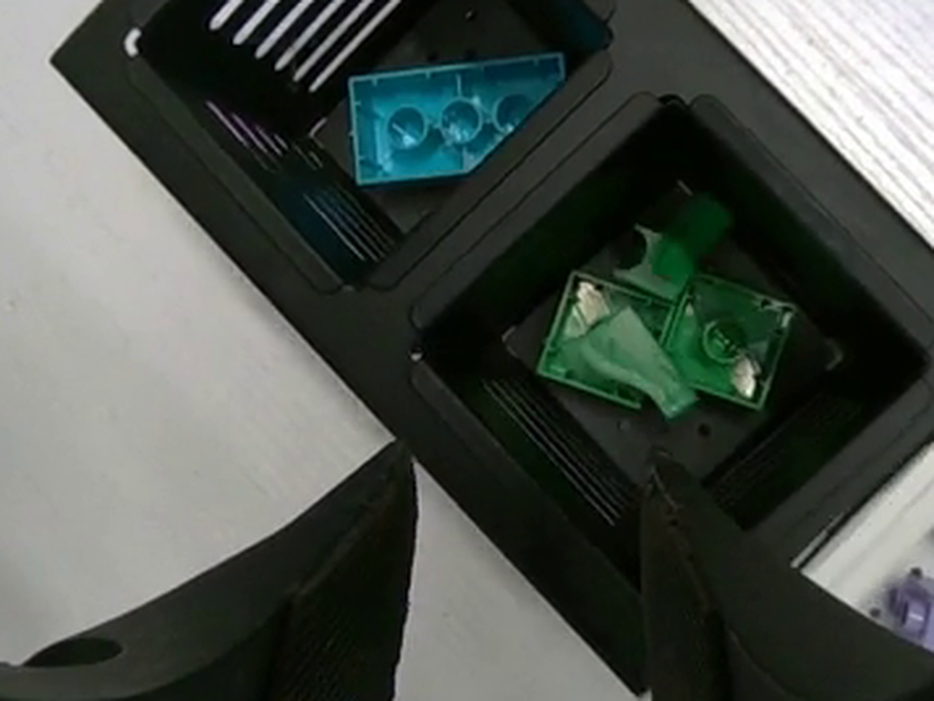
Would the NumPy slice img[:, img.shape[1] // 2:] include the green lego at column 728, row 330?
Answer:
yes
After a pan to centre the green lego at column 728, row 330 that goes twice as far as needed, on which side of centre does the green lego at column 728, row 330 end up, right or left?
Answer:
left
